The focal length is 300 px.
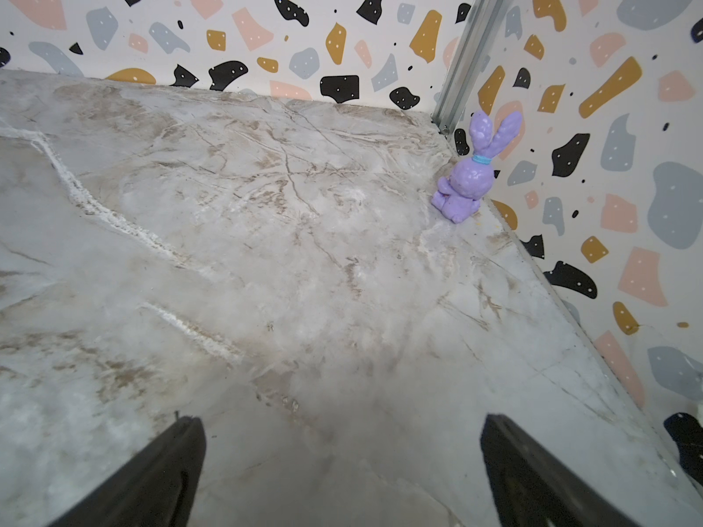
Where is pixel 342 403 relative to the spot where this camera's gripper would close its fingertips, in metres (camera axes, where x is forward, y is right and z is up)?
(0.070, -0.004, -0.022)

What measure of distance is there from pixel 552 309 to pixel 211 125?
356 mm

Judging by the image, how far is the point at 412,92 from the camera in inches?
16.52

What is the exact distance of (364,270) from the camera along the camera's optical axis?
0.226 meters

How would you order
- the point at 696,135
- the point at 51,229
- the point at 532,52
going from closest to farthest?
the point at 51,229, the point at 696,135, the point at 532,52

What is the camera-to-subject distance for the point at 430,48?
382mm

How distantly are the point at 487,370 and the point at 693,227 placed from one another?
186 mm

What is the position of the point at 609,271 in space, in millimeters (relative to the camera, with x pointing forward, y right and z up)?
(273, 234, -6)

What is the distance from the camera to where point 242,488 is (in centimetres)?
13.4

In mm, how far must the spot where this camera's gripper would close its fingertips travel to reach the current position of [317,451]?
67

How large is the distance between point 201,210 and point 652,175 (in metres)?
0.360

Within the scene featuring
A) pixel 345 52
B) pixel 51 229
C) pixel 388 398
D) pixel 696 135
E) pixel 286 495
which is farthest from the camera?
pixel 345 52

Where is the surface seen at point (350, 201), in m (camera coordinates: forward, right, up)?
(0.274, -0.001, 0.054)

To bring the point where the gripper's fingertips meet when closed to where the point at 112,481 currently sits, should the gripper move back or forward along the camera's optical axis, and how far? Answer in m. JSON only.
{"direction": "back", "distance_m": 0.029}

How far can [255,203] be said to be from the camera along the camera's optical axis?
247 mm

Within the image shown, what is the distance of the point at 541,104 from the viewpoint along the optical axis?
1.069ft

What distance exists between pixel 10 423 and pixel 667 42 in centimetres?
46.1

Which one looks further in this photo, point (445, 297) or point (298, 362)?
point (445, 297)

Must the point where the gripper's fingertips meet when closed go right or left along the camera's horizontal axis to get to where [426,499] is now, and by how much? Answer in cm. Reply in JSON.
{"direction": "right", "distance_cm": 3.8}

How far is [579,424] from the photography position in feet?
0.611

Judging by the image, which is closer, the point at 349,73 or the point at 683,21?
the point at 683,21

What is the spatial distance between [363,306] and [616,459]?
170 mm

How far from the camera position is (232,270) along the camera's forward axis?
0.665ft

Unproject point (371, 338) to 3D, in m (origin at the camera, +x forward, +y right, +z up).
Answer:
(0.193, 0.013, -0.046)

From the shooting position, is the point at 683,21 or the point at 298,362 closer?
the point at 298,362

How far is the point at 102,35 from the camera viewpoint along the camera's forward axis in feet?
1.015

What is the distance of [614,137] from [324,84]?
12.56 inches
